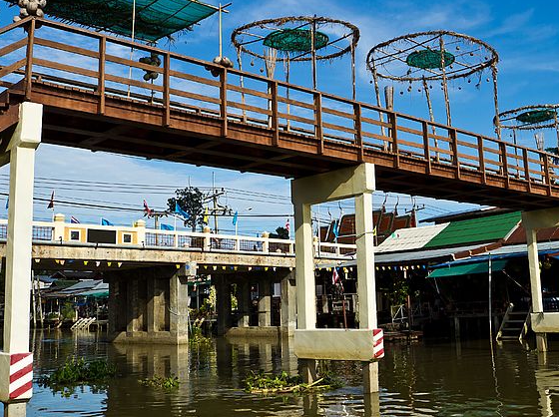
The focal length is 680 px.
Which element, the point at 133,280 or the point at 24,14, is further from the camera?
the point at 133,280

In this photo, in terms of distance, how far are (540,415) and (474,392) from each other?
12.2 ft

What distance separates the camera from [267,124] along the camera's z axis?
17321mm

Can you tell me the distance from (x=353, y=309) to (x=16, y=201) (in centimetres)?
3352

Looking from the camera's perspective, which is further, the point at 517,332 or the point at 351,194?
the point at 517,332

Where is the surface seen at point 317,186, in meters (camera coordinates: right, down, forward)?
(1.13, -0.65, 19.60)

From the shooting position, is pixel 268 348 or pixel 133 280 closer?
pixel 268 348

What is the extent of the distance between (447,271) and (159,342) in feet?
55.1

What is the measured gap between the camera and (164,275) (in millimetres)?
39359

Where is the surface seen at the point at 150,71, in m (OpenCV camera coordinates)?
(-2.71, -2.89, 14.41)

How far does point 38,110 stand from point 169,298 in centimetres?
2857

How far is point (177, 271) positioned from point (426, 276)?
558 inches

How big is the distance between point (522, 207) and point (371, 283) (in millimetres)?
11982

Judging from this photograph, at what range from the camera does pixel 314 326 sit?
742 inches

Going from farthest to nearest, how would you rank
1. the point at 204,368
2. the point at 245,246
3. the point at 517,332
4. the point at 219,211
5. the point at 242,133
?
1. the point at 219,211
2. the point at 245,246
3. the point at 517,332
4. the point at 204,368
5. the point at 242,133

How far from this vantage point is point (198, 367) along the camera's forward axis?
26239 millimetres

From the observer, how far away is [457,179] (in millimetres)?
20919

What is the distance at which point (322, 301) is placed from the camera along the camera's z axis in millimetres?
46789

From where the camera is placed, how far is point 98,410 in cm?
1628

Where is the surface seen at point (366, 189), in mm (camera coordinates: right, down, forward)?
(2363, -525, 18119)

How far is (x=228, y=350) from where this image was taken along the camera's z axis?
34811mm

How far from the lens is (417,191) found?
74.4 feet

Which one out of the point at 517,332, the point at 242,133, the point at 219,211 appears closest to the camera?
the point at 242,133
